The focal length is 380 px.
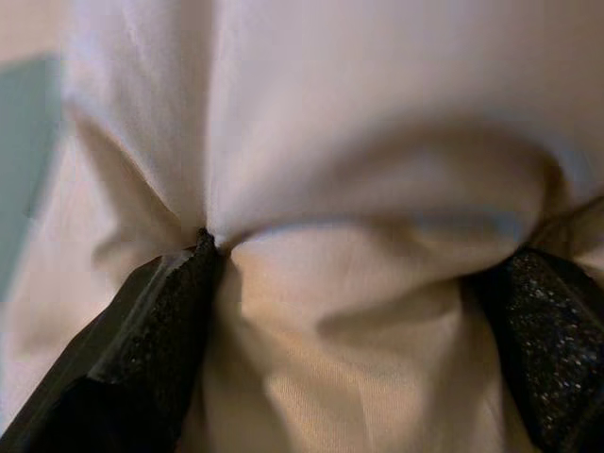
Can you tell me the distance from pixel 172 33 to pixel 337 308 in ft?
0.20

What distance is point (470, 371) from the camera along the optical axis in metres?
0.07

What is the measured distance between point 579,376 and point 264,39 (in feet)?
0.25

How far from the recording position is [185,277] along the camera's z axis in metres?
0.08

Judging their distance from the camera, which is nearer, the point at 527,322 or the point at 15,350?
the point at 527,322

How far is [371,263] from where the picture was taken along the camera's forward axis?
69 mm

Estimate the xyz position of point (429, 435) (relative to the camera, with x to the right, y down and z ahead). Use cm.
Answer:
(2.2, 3.6, 6.4)

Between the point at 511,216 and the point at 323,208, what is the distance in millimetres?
36

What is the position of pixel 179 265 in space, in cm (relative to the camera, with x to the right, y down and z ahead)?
(-2.4, 0.9, 7.6)

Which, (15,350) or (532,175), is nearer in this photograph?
(532,175)

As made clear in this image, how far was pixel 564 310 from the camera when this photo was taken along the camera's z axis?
0.06 metres

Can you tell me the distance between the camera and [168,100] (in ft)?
0.25

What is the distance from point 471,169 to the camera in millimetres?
65

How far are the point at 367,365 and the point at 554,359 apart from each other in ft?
0.11

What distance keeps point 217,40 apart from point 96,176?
0.140 ft

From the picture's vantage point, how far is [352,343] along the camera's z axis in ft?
0.23

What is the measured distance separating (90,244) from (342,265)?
0.07 metres

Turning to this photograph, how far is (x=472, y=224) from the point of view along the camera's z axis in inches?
2.81

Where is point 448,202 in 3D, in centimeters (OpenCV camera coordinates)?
(2.6, -0.3, 6.8)

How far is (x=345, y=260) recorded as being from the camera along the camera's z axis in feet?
0.23
